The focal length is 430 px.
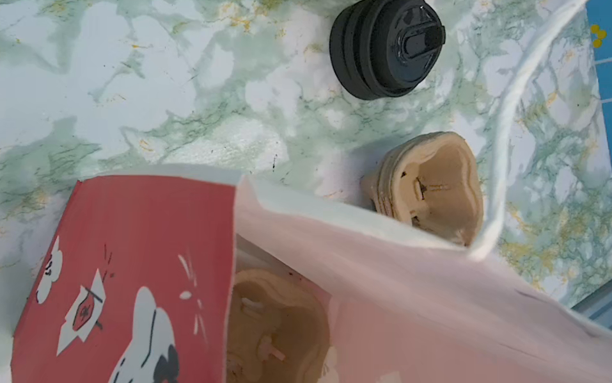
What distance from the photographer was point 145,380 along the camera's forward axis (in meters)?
0.110

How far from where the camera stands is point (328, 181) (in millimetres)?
420

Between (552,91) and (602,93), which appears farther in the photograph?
(602,93)

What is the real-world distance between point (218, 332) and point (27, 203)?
0.808 ft

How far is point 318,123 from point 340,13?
104 millimetres

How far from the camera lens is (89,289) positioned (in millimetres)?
168

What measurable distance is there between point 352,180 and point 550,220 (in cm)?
32.6

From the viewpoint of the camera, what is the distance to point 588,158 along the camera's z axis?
0.684 meters

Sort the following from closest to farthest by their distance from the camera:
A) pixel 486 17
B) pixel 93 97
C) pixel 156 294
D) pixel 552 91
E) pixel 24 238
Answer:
pixel 156 294 < pixel 24 238 < pixel 93 97 < pixel 486 17 < pixel 552 91

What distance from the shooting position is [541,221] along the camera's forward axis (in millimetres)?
619

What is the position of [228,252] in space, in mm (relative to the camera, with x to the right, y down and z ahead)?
(-18, 13, 97)

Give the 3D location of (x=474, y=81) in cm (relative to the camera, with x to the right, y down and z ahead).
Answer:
(18.5, -12.0, 54.2)

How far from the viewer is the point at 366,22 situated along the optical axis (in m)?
0.386

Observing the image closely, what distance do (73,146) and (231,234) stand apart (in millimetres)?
239

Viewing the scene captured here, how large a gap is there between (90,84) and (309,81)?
0.199 metres

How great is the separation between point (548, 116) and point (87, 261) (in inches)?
24.07

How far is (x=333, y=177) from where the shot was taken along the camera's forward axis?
1.389 feet

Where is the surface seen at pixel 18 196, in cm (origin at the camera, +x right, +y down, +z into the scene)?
(-19.6, 0.4, 26.1)

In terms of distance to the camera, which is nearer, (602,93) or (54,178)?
(54,178)

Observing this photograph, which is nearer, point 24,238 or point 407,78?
point 24,238

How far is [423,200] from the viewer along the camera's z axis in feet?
1.504

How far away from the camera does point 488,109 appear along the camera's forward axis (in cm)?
55.8

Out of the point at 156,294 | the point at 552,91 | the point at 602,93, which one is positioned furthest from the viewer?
the point at 602,93
